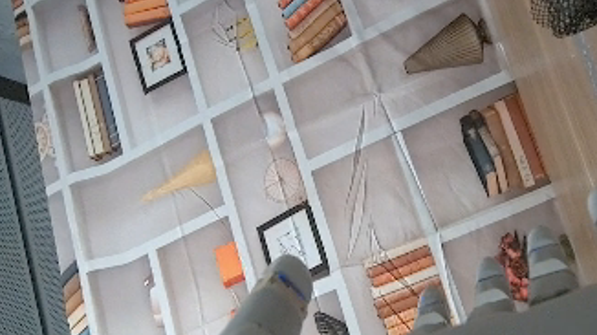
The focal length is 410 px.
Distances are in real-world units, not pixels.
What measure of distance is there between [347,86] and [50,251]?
1386mm

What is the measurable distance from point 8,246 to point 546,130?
5.342 feet

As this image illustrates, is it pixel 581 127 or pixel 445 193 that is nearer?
pixel 581 127

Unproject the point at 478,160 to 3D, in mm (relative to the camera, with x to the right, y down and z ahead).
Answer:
(265, -11, 560)

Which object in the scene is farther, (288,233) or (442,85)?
(288,233)

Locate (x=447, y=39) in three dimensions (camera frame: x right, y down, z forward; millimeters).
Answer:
(232, -182, 613)

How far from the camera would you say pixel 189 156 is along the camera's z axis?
30.35 inches

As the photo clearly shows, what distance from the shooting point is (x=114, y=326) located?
2.527 feet

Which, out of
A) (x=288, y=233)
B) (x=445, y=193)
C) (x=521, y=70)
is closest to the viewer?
(x=521, y=70)

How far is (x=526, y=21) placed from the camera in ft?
1.43

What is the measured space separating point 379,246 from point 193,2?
1.763 feet

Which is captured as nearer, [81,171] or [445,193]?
[445,193]

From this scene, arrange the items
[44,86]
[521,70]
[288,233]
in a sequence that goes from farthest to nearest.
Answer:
[44,86] > [288,233] > [521,70]

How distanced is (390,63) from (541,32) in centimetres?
26.7

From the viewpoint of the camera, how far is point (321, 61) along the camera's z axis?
0.70m

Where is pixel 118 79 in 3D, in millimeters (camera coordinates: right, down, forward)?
(-319, -144, 874)

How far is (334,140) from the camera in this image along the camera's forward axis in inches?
26.04

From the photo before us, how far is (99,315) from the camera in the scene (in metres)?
0.79

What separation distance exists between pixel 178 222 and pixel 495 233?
52.5 cm

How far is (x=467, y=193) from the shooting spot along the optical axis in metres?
0.56

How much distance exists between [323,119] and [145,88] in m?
0.35

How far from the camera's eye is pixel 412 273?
1.873 ft

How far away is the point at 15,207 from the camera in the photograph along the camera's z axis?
160.4 centimetres
